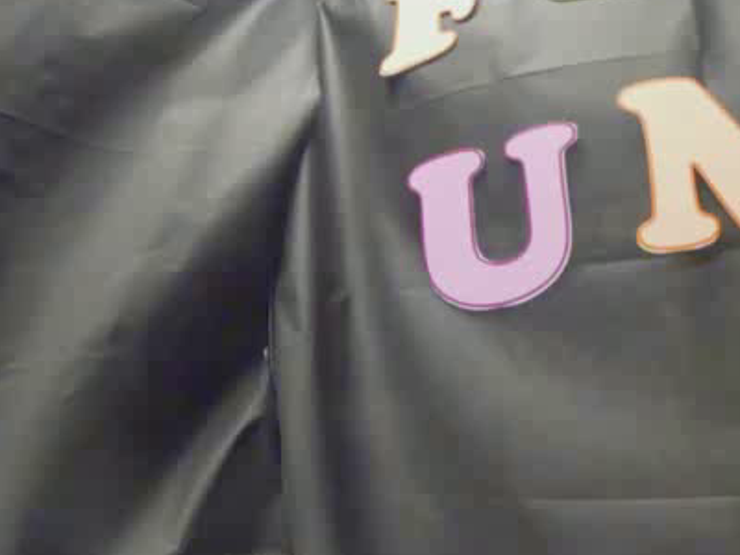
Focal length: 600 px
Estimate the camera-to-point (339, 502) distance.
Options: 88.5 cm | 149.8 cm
88.5 cm
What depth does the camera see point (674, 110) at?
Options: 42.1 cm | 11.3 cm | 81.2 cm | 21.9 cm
81.2 cm
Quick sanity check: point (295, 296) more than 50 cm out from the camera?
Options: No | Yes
Yes
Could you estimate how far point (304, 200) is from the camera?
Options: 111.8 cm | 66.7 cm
111.8 cm
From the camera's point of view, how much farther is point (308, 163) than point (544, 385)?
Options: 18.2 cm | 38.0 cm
38.0 cm
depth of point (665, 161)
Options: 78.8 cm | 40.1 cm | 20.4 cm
78.8 cm
